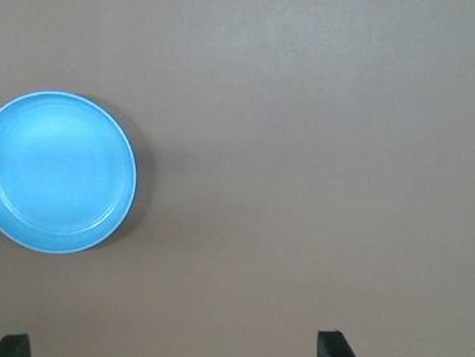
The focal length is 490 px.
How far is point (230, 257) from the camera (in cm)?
62.2
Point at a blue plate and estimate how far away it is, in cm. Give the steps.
Position in the image: (54, 167)
Edges: (54, 92), (54, 253)
Span in the image = 253 - 92 = 161 px
True span ~ 19.7 cm
Distance from the camera = focal length * true span / span in the image = 490 * 19.7 / 161 = 60.0 cm
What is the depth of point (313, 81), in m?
0.58
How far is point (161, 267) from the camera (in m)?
0.62
